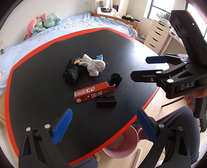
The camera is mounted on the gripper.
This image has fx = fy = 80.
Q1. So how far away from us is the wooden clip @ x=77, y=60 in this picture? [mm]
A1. 180 mm

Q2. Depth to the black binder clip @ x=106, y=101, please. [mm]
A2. 153 mm

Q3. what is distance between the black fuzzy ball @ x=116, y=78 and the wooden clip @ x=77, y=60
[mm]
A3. 104 mm

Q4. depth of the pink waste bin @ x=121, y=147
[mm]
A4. 418 mm

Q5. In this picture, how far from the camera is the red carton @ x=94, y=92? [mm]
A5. 164 mm

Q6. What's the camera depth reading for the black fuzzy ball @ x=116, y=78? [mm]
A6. 185 mm

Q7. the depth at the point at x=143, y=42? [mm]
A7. 1354 mm

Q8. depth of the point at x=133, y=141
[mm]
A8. 365 mm

